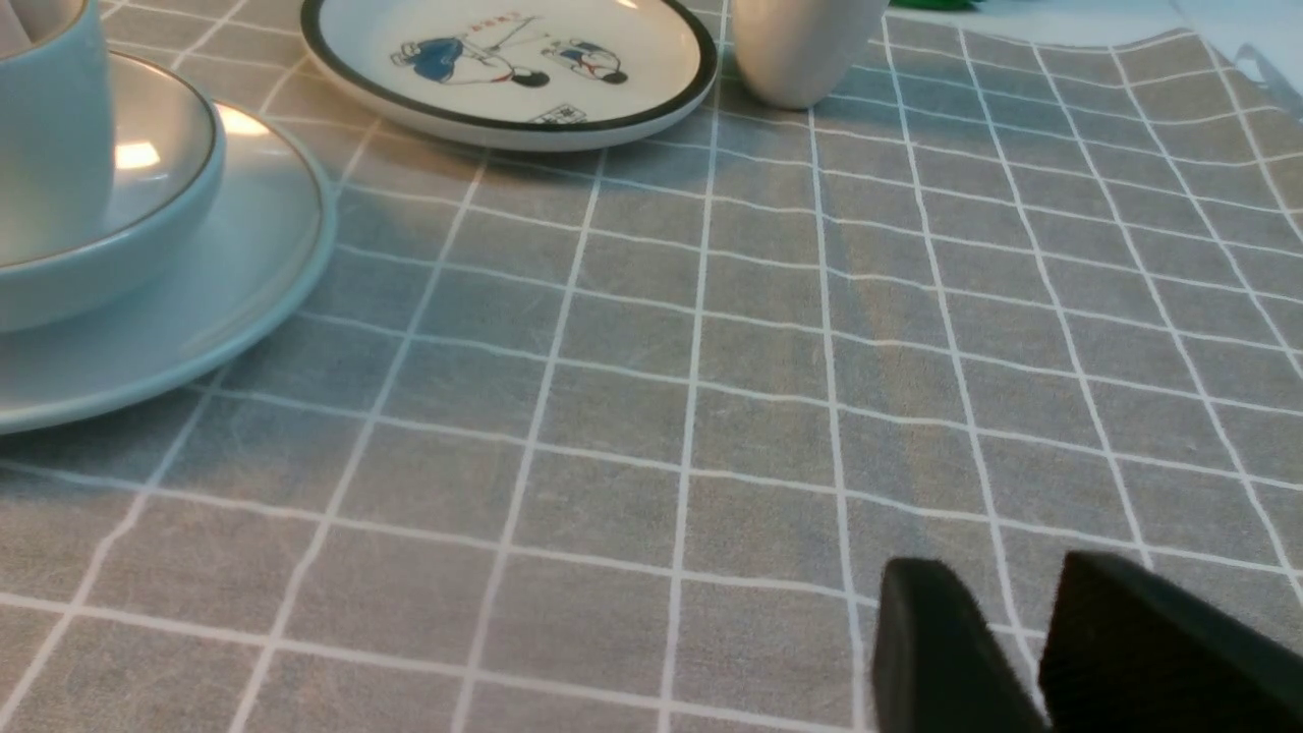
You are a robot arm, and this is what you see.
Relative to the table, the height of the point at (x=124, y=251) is 5cm.
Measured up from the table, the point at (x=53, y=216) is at 4cm.
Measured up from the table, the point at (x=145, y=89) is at 5cm.
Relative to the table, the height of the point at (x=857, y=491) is 0cm.
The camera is 22cm above the table.
